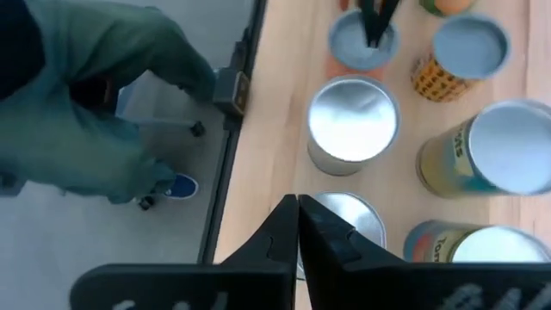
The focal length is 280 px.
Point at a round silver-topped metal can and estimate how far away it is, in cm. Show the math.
Pixel: (355, 110)
Opposite edges: (321, 88), (374, 156)
Size in pixels = √((374 − 321)² + (156 − 88)²) = 86 px
Actual size ≈ 6.6 cm
Distance from the camera = focal length × actual size / size in pixels = 280 × 6.6 / 86 = 21.5 cm
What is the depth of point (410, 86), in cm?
30.5
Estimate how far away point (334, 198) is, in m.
0.20
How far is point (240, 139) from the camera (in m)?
0.36
